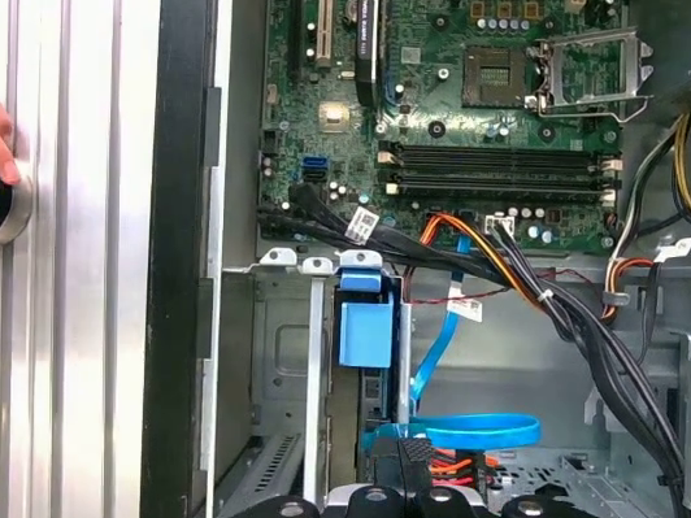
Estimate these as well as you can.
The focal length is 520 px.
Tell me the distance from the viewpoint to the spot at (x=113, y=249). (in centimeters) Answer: 38.6 centimeters.
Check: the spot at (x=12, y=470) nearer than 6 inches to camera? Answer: nope
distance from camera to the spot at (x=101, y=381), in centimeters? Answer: The spot at (x=101, y=381) sits about 38.4 centimeters away.
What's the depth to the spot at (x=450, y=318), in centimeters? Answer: Roughly 29.7 centimeters.
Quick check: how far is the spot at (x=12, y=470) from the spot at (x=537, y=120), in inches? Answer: Close to 17.9 inches.
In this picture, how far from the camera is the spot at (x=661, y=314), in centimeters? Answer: Maybe 28.5 centimeters.
